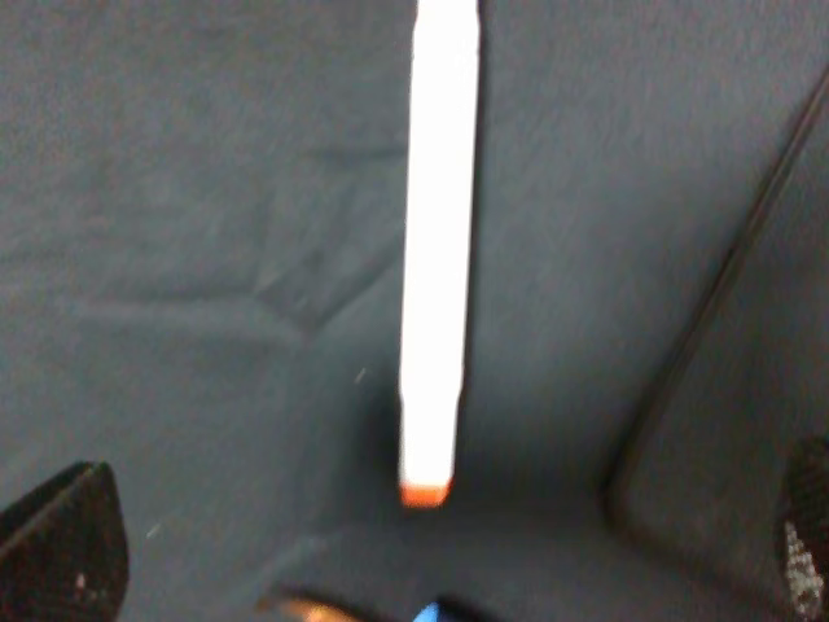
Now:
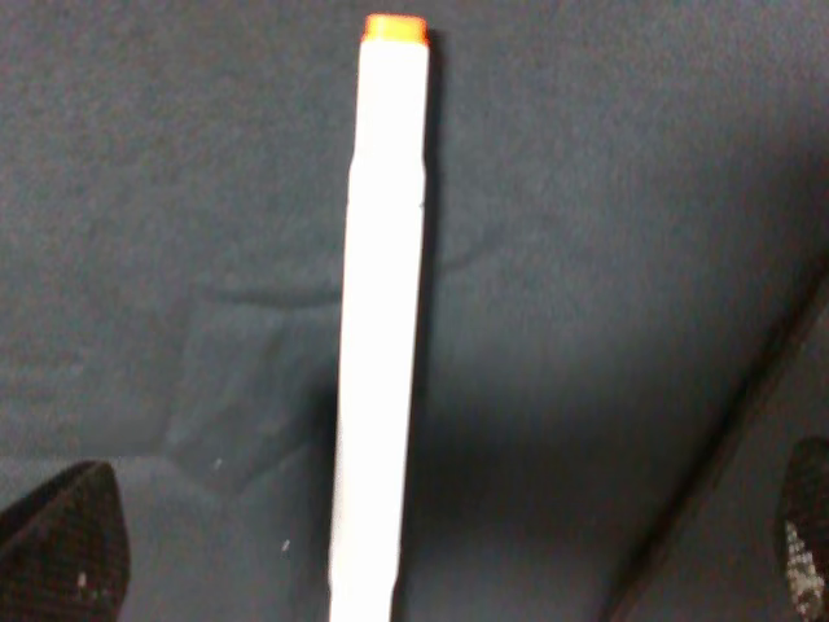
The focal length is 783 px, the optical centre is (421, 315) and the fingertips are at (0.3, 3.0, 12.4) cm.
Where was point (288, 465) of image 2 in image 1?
[362, 302]
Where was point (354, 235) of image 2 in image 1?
[417, 85]
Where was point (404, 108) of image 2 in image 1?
out of view
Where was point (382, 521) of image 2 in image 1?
[447, 338]
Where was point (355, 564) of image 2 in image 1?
[425, 378]
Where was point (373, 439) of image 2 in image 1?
[439, 264]
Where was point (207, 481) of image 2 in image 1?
[293, 319]
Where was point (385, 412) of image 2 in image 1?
[449, 240]
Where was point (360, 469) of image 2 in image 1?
[428, 292]
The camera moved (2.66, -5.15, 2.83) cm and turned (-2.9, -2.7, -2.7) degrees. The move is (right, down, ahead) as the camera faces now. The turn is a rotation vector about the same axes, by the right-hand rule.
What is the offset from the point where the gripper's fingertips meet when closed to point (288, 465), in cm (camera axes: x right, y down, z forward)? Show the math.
Match in image 1: (362, 302)
Lens distortion: small
Corrected for the turn = (362, 302) rotated by (2.9, 2.7, 2.7) degrees = (401, 260)
Shift in y = 260 - 465 = -205 px
Pixels from centre = 260 - 315 = -55 px
Depth = (focal length × move down - pixels from centre × move ahead) / shift = (783 × (-5.15) - (-55) × 2.83) / (-205) = (-4032.45 - (-155.65)) / (-205) = -3876.8 / (-205) = 18.9 cm
Right of the camera = (x - centre x) × depth / focal length = (288 - 421) × 18.9 / 783 = -3.2 cm
Down from the camera = (y - centre y) × depth / focal length = (465 - 315) × 18.9 / 783 = 3.6 cm
From the fingertips = (right, down, depth) - fingertips = (-3.2, 3.6, 18.9) - (0.3, 3.0, 12.4) = (-3.5, 0.6, 6.5) cm
Between the fingers? no
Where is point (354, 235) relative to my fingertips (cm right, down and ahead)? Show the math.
Match in image 1: (417, 85)
Lens distortion: small
Corrected for the turn = (417, 85) rotated by (2.9, 2.7, 2.7) degrees = (466, 42)
Shift in y = 42 - 235 = -193 px
Pixels from centre = 42 - 315 = -273 px
Depth = (focal length × move down - pixels from centre × move ahead) / shift = (783 × (-5.15) - (-273) × 2.83) / (-193) = (-4032.45 - (-772.59)) / (-193) = -3259.86 / (-193) = 16.9 cm
Right of the camera = (x - centre x) × depth / focal length = (354 - 421) × 16.9 / 783 = -1.4 cm
Down from the camera = (y - centre y) × depth / focal length = (235 - 315) × 16.9 / 783 = -1.7 cm
From the fingertips = (right, down, depth) - fingertips = (-1.4, -1.7, 16.9) - (0.3, 3.0, 12.4) = (-1.7, -4.7, 4.5) cm
Between the fingers? no
